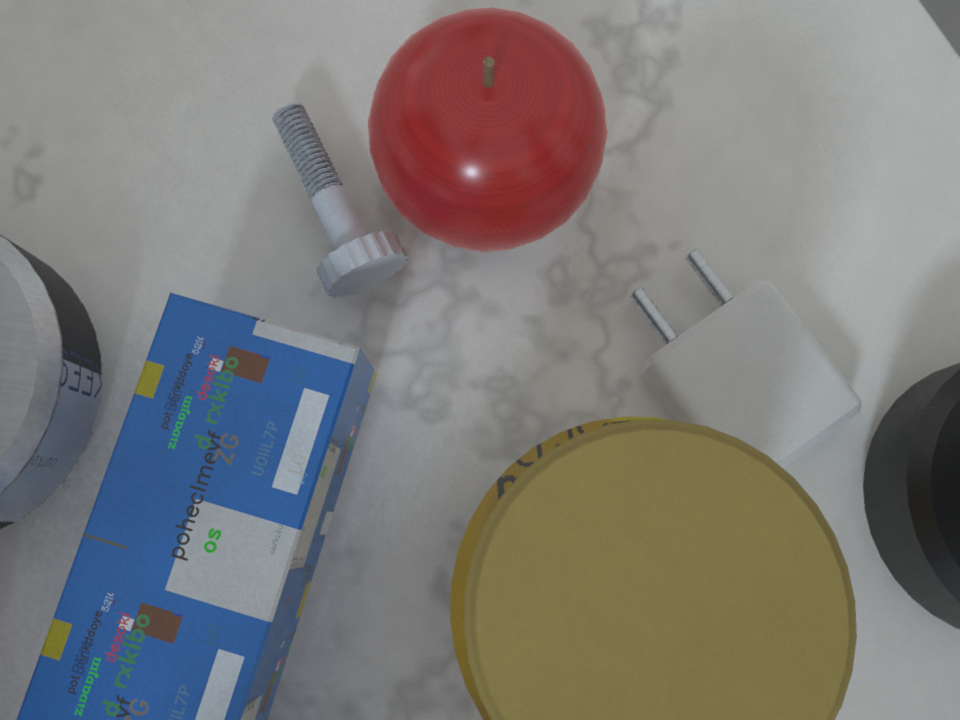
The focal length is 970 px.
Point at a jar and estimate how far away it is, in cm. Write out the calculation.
Pixel: (651, 583)
Opposite edges: (454, 568), (847, 568)
Size in pixels = 847 - 454 = 393 px
Actual size ≈ 6.4 cm
Depth = focal length * actual size / size in pixels = 970 * 6.4 / 393 = 15.8 cm
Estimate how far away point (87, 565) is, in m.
0.222
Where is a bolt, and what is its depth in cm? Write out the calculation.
Pixel: (337, 213)
Opposite edges: (282, 106), (372, 286)
Size in pixels = sqrt((372 - 282)^2 + (286 - 106)^2) = 201 px
Actual size ≈ 5.5 cm
Depth = focal length * actual size / size in pixels = 970 * 5.5 / 201 = 26.5 cm
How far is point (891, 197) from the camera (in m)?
0.279
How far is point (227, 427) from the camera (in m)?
0.227
